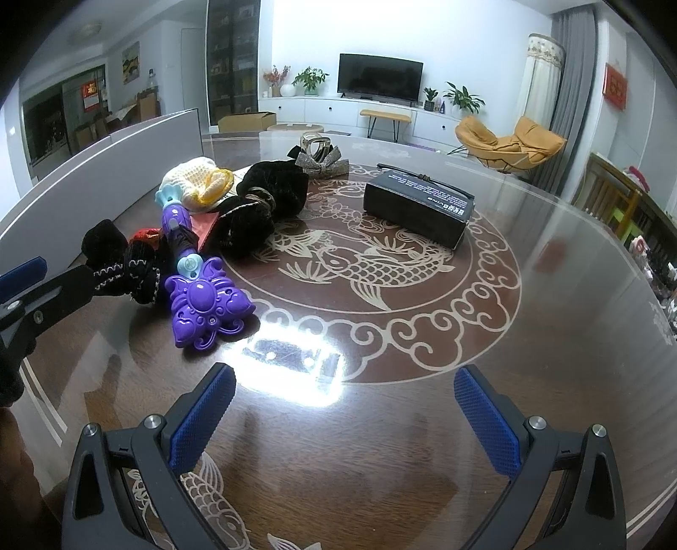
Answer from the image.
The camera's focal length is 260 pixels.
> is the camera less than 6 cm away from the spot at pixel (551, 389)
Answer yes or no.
no
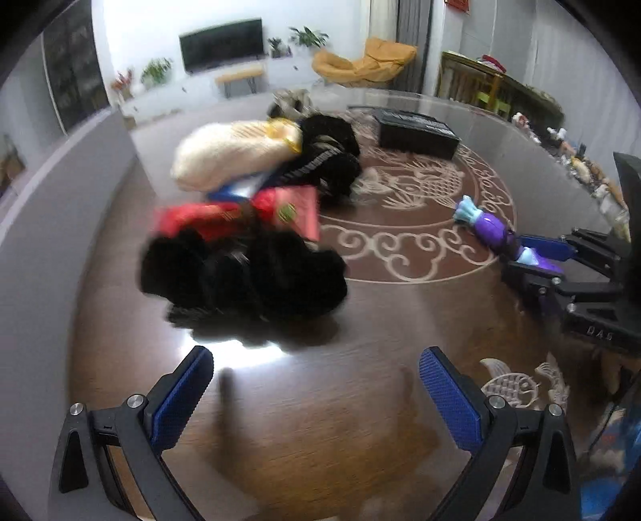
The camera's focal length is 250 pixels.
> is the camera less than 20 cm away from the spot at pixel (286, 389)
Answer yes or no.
yes
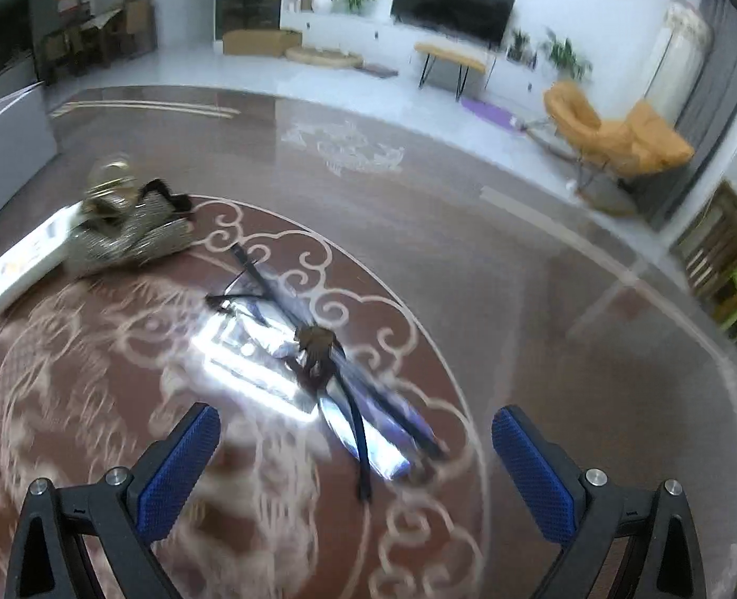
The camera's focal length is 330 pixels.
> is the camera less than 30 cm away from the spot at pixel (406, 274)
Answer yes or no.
yes
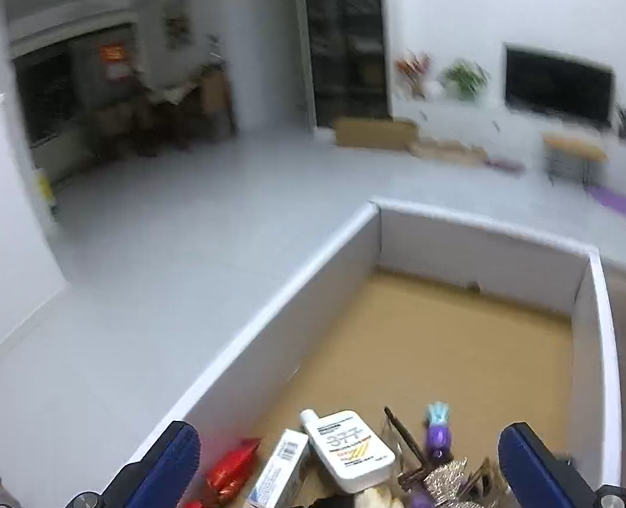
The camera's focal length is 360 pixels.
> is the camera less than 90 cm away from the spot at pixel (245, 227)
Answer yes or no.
no
